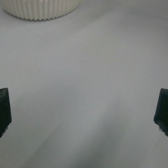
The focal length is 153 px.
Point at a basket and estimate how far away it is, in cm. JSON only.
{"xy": [40, 8], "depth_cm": 22.5}
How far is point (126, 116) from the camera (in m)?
0.15
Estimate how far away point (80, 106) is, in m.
0.15
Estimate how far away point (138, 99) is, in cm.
16.6
